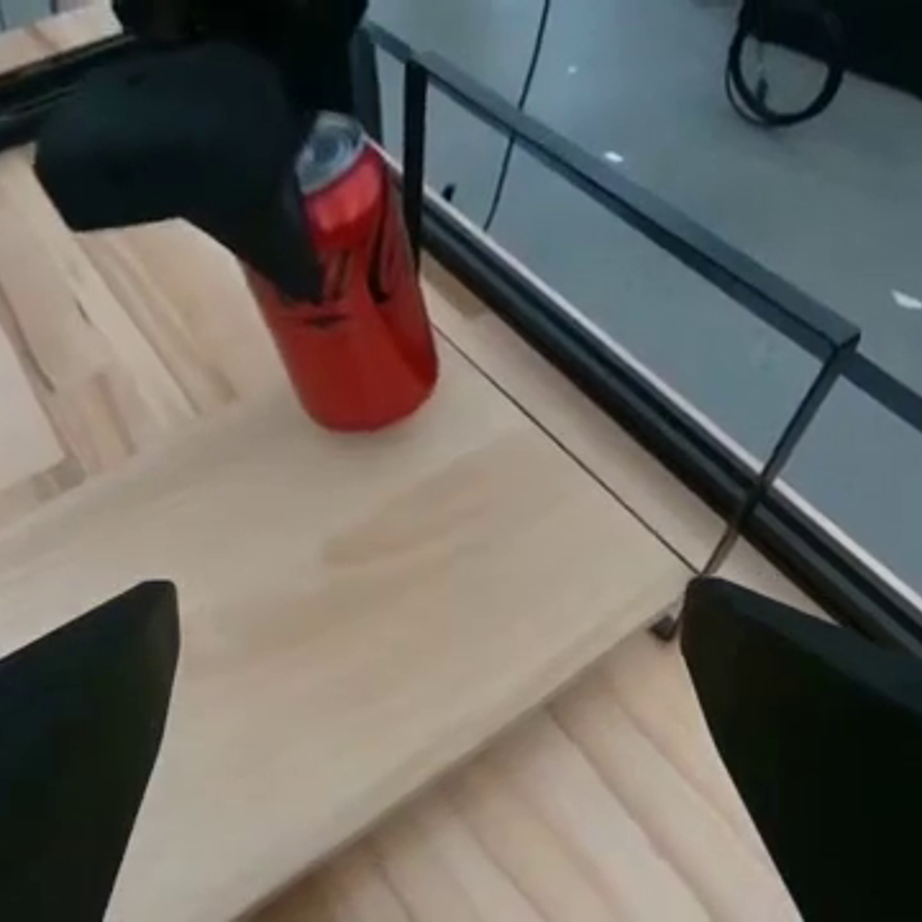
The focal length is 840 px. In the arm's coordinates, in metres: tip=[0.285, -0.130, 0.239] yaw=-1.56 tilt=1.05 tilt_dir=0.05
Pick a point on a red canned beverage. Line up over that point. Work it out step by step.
Red canned beverage: at (367, 323)
Where the gripper would land: below the image
Gap right in the image ≈ -0.018 m
Gap up in the image ≈ 0.193 m
Image right, in the arm's axes = (cos(yaw), sin(yaw)) = (cos(-1.56), sin(-1.56)) = (0.011, -1.000)
Image up, in the arm's axes = (-sin(yaw), cos(yaw)) = (1.000, 0.011)
Move = gap right · image right + gap up · image up = -0.018 · (0.011, -1.000) + 0.193 · (1.000, 0.011) = (0.193, 0.020) m
Target = tip + move = (0.285, -0.130) + (0.193, 0.020) = (0.478, -0.110) m
Length of the move = √(0.193² + 0.020²) = 0.194 m
Lined up before the move (within 0.02 m)? 0.194 ≥ 0.02, so no
